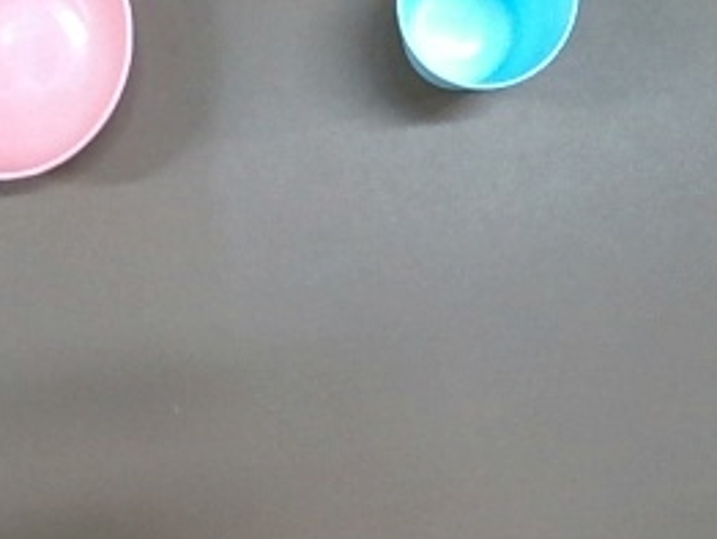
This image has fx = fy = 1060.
Prompt: Find the real distance, not the image one, between the spot at pixel 83,36 and the spot at pixel 483,64.
Options: 20 centimeters | 86 centimeters | 42 centimeters
Response: 20 centimeters

Prompt: please estimate depth for the spot at pixel 212,288
Options: 55 centimeters | 32 centimeters | 96 centimeters
Response: 55 centimeters

Prompt: How far does the spot at pixel 212,288 sit from the spot at pixel 362,151?
Options: 11 centimeters | 3 centimeters | 6 centimeters
Response: 11 centimeters

